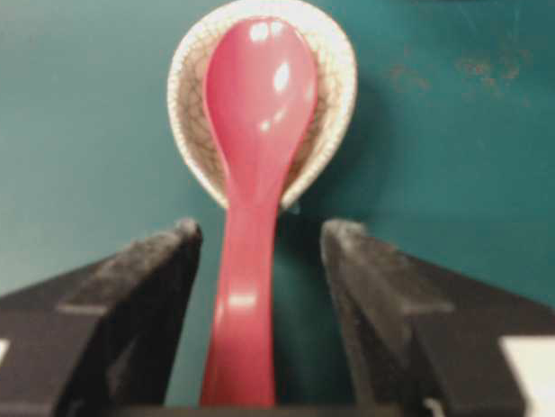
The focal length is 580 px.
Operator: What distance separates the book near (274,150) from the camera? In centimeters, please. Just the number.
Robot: Not in this picture.
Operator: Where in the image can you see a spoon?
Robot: (257,110)
